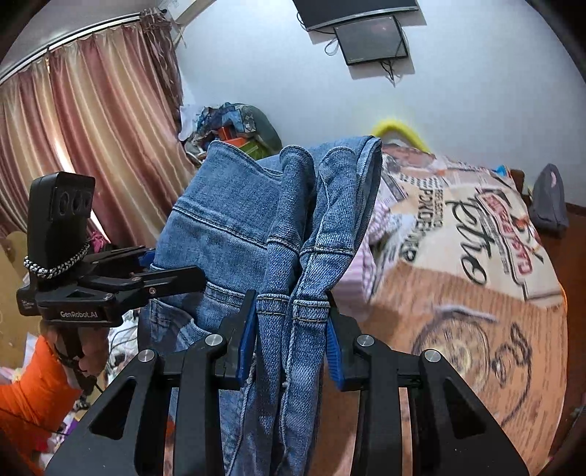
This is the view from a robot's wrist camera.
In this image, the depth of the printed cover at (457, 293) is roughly 27.4 centimeters.
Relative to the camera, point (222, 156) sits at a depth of 18.7 centimeters.
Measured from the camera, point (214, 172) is 18.1 centimeters away.
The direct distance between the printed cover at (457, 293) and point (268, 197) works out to 32.2 centimeters.
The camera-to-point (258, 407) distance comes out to 8.8 centimeters.
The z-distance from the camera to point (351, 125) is 135.9 centimeters.
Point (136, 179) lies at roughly 138.8 centimeters from the camera.
